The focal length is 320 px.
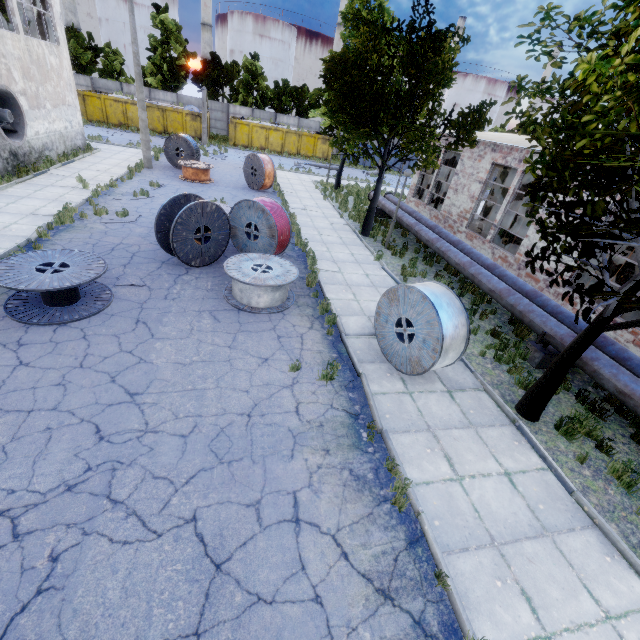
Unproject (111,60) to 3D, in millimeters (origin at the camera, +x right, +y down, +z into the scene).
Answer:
(-27752, -34541, 42594)

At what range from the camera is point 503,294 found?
9844 millimetres

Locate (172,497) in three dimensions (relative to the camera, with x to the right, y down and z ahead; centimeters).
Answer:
(-207, 249, 448)

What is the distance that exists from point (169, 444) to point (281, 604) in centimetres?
275

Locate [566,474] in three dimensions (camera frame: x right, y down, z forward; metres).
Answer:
(4.61, 2.89, 5.98)

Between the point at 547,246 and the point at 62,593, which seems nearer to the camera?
the point at 62,593

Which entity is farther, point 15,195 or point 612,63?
point 15,195

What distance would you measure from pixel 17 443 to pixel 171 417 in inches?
81.7

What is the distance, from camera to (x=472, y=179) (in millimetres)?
16016

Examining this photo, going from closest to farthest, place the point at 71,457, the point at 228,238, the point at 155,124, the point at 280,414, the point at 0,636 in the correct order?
the point at 0,636 < the point at 71,457 < the point at 280,414 < the point at 228,238 < the point at 155,124

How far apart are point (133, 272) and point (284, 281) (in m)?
4.59

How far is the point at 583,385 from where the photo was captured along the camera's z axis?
8.50 m

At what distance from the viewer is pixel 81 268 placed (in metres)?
7.41

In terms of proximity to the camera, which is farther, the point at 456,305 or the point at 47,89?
the point at 47,89

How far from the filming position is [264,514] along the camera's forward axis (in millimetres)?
4504

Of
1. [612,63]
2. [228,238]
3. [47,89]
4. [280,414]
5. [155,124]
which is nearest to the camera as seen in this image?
[612,63]

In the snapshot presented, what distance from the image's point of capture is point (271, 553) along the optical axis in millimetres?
4129

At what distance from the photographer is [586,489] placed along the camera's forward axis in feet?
19.0

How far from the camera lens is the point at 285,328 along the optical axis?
8.34 meters

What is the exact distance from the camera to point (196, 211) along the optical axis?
9328 millimetres

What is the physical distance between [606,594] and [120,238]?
566 inches

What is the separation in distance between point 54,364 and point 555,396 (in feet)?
36.2

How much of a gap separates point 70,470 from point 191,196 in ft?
26.2
